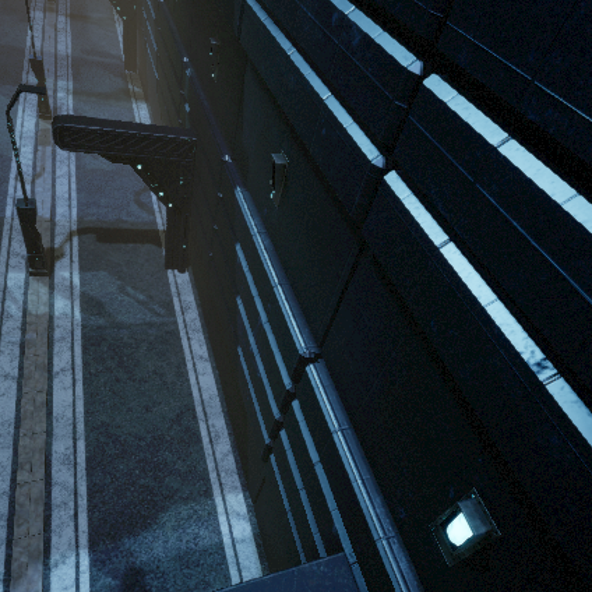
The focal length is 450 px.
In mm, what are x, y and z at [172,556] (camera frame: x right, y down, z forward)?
(-2748, 5819, 9493)

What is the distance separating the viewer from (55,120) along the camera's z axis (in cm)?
1227

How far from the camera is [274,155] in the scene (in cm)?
781

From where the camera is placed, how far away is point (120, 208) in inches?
725

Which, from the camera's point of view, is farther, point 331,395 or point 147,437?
point 147,437

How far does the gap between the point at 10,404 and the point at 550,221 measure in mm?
12645

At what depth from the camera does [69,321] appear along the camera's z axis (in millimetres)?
13677

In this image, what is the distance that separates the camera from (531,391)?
10.0ft

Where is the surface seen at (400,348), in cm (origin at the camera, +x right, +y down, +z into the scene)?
(116, 60, 487)

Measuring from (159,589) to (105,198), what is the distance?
14661 mm

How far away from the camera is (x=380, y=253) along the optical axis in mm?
4820

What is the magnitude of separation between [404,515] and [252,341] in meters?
5.33

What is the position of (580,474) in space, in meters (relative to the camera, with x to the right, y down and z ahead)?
(1.84, 1.15, 2.71)

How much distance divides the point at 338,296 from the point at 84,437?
844 centimetres

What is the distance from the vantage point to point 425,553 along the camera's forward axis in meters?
4.49

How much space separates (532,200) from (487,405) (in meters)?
1.56

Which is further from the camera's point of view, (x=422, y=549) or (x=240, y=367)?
(x=240, y=367)

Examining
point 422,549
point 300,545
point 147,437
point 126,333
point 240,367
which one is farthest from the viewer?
point 126,333

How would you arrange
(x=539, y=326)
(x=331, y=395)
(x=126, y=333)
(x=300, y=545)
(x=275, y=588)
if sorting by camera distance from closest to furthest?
(x=539, y=326)
(x=275, y=588)
(x=331, y=395)
(x=300, y=545)
(x=126, y=333)

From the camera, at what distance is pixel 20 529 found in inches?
364

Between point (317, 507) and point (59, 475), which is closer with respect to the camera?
point (317, 507)

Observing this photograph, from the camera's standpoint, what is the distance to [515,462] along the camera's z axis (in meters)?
3.17

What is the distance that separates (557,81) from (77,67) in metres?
29.9
